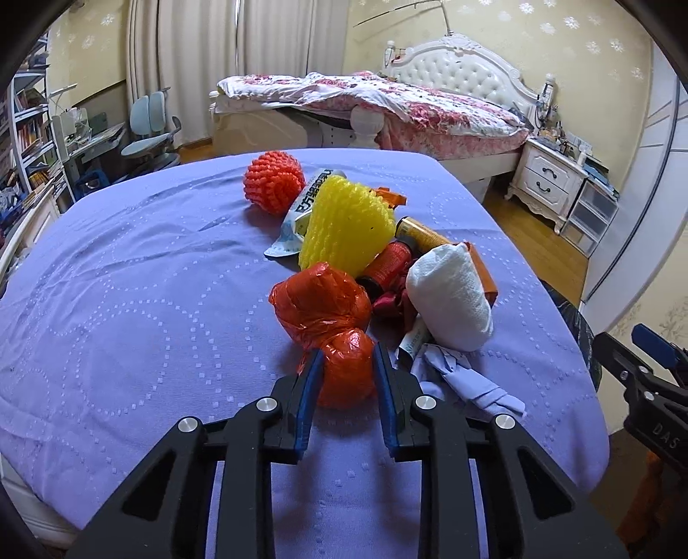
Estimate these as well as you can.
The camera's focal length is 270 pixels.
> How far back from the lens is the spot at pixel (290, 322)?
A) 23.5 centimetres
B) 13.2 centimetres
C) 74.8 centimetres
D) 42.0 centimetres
B) 13.2 centimetres
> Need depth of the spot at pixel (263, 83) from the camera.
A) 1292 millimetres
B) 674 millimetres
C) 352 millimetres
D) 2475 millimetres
A) 1292 millimetres
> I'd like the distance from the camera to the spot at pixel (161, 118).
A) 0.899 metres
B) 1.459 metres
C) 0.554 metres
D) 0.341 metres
B) 1.459 metres
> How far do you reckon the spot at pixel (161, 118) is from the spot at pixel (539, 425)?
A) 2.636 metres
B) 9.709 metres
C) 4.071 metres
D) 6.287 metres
A) 2.636 metres
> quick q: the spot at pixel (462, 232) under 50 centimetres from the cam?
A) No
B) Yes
B) Yes
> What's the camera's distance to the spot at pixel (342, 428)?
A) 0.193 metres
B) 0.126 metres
B) 0.126 metres
